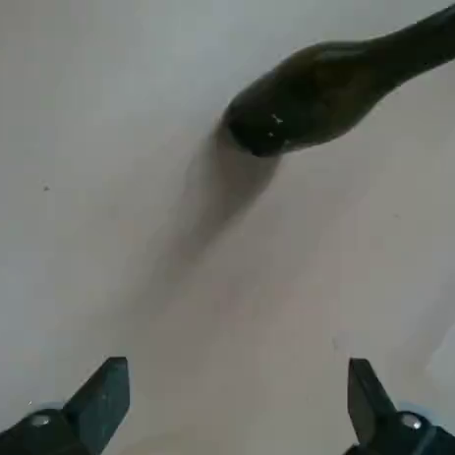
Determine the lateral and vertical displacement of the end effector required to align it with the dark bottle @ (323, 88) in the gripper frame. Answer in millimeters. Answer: right 56 millimeters / up 154 millimeters
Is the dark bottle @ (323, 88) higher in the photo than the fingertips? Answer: yes
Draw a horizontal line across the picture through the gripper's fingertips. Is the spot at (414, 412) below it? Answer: yes
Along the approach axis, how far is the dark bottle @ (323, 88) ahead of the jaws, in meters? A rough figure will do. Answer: 0.18 meters
